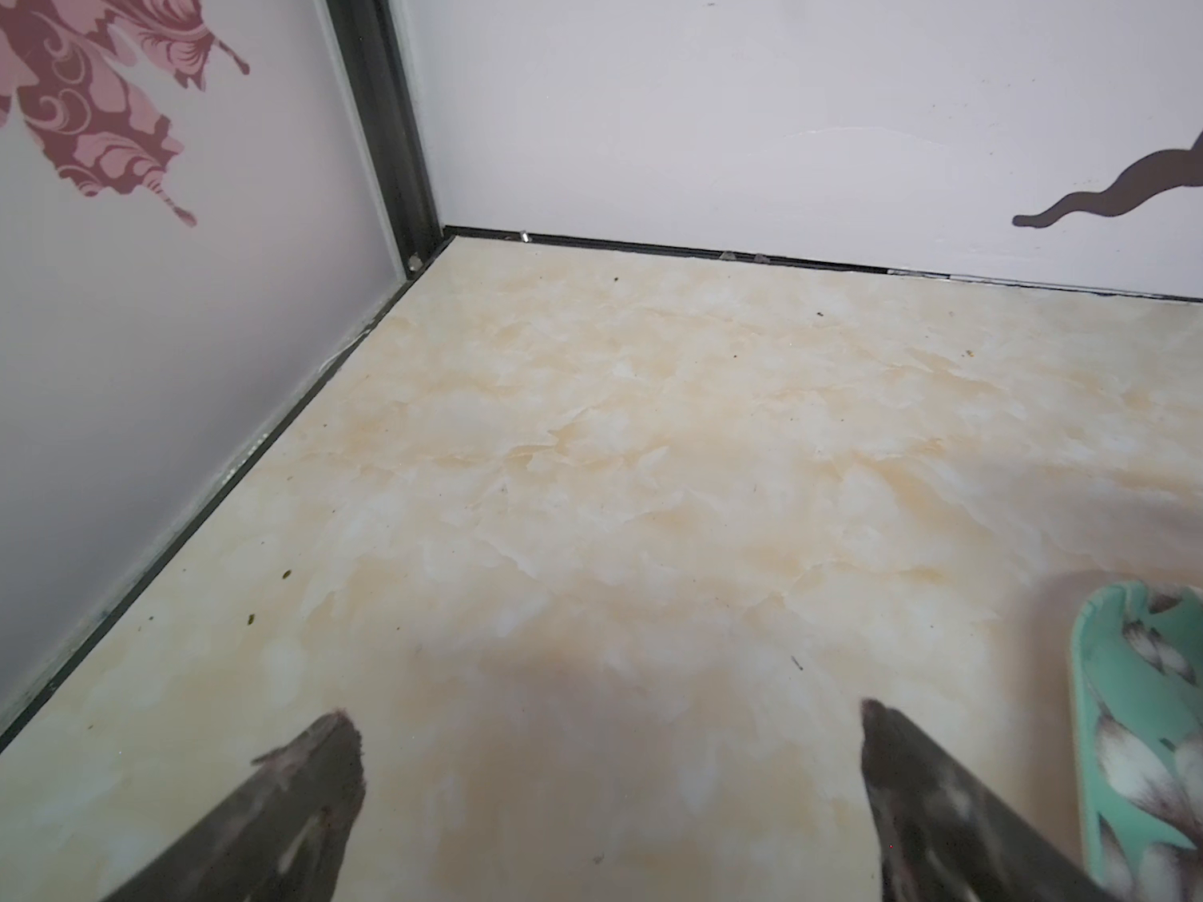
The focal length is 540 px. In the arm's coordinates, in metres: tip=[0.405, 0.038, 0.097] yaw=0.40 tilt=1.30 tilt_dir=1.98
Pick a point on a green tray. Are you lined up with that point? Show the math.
Green tray: pixel (1193, 669)
Spot straight below the gripper: (607, 871)
Error right in the picture ≈ 0.209 m
Error up in the picture ≈ 0.054 m
Picture right, in the arm's axes = (cos(yaw), sin(yaw)) = (cos(0.40), sin(0.40)) = (0.921, 0.389)
Picture up, in the arm's axes = (-sin(yaw), cos(yaw)) = (-0.389, 0.921)
Move = error right × picture right + error up × picture up = 0.209 × (0.921, 0.389) + 0.054 × (-0.389, 0.921) = (0.171, 0.131) m
New position = tip + move = (0.405, 0.038) + (0.171, 0.131) = (0.576, 0.169) m
Distance to move = √(0.171² + 0.131²) = 0.215 m
Lined up (within 0.02 m)? 0.215 ≥ 0.02, so no
